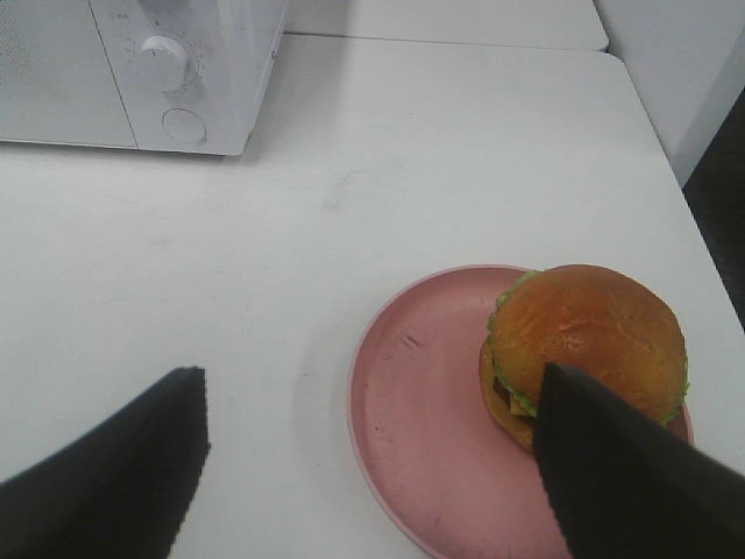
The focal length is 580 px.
- Approach-axis distance from fingertips to the plate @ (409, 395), please. (Unit: cm)
= 22.9
- Approach-axis distance from fingertips to the golden-brown bun, please. (Unit: cm)
= 15.9
- Approach-axis distance from fingertips to the burger, please. (Unit: cm)
= 15.2
- Gripper needs to go left or right to reach the burger?
= right
- The gripper must shift which way to line up with the golden-brown bun, left or right?
= right
